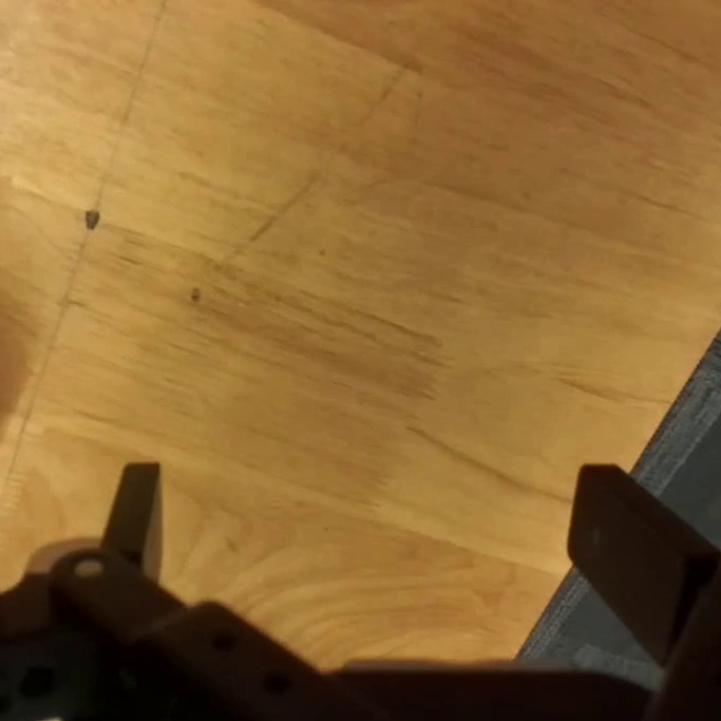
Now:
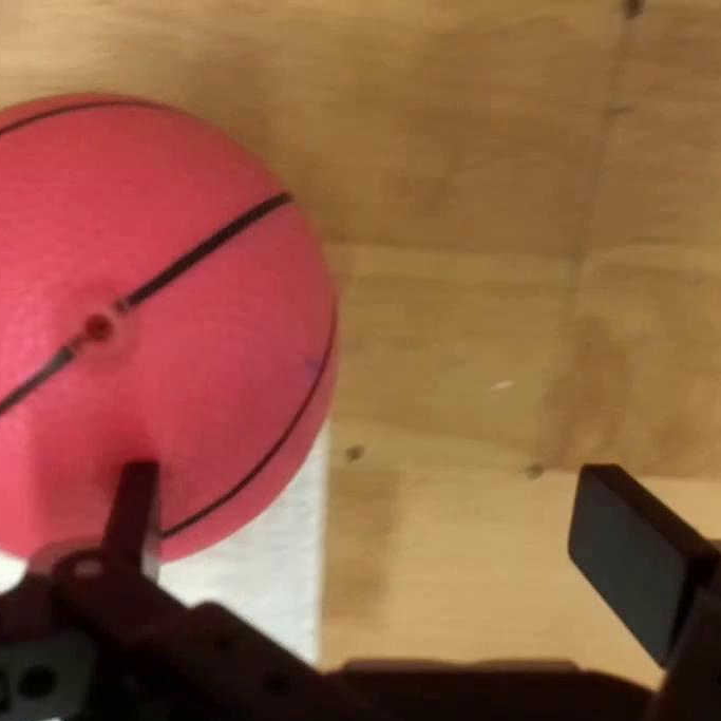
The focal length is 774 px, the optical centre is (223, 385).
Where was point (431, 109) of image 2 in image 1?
out of view
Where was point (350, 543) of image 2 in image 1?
out of view
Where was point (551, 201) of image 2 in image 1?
[7, 360]
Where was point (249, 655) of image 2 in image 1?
on the gripper
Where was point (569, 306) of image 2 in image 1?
[18, 454]
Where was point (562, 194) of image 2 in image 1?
[17, 358]
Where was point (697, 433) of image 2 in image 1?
hidden
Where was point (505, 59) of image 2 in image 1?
out of view
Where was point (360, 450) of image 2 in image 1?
out of view
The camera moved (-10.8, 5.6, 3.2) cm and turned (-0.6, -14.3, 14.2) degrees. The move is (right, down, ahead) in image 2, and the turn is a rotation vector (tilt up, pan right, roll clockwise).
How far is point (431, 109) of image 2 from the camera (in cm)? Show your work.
Same point in image 1: out of view, so can't triangulate
Estimated depth ≈ 23.0 cm
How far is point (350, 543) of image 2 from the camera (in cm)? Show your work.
Same point in image 1: out of view, so can't triangulate
Estimated depth ≈ 29.2 cm
